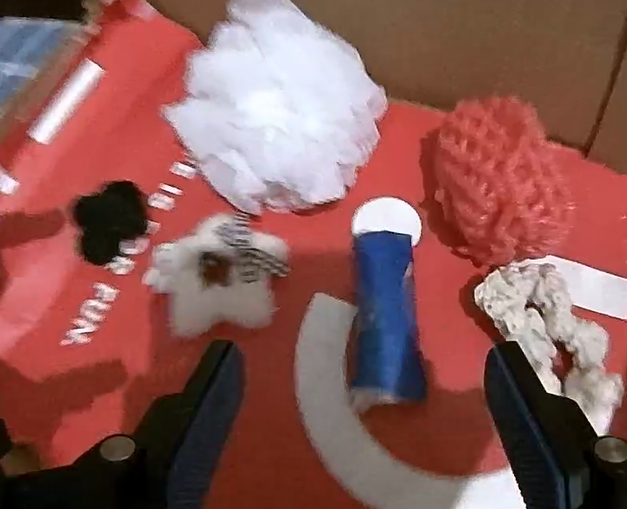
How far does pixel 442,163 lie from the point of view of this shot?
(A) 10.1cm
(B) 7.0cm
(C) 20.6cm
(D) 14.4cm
C
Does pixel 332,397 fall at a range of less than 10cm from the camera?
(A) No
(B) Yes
A
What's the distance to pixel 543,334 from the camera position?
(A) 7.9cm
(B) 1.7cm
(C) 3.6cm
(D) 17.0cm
D
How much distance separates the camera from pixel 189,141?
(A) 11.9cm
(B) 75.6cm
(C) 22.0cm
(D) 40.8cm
C
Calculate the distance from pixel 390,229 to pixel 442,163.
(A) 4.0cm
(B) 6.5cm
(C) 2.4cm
A
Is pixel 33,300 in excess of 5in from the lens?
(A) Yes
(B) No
A
